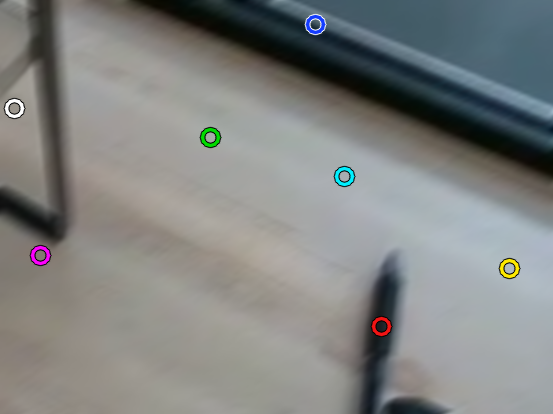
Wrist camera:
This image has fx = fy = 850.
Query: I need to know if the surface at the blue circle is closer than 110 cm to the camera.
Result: Yes.
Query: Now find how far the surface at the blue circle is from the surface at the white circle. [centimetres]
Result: ~16.4 cm
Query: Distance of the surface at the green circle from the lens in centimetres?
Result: I'd say 44.1 cm.
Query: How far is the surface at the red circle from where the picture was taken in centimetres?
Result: Depth: 40.0 cm.
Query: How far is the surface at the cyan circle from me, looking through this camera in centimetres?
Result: Somewhere near 44.4 cm.
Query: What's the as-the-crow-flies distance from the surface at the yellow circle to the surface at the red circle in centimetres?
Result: The distance is about 7.5 cm.
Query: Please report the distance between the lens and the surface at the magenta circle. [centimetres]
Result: About 39.0 cm.
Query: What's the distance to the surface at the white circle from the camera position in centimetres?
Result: The depth is 42.7 cm.
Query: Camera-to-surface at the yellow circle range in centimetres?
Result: Depth: 43.5 cm.
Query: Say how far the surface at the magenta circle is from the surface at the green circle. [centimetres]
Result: About 10.8 cm apart.
